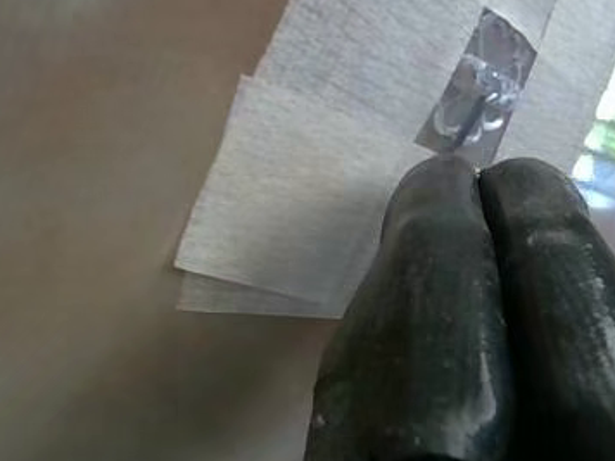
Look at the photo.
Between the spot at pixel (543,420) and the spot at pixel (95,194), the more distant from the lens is the spot at pixel (95,194).
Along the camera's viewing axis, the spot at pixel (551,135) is 14.0 cm out.
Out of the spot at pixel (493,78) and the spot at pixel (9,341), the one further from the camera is the spot at pixel (493,78).
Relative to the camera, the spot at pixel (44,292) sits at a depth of 8.5 cm.
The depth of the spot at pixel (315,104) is 9.7 cm.
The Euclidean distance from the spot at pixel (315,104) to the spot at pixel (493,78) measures 3.9 cm.
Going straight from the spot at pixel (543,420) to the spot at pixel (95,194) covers 5.4 cm.
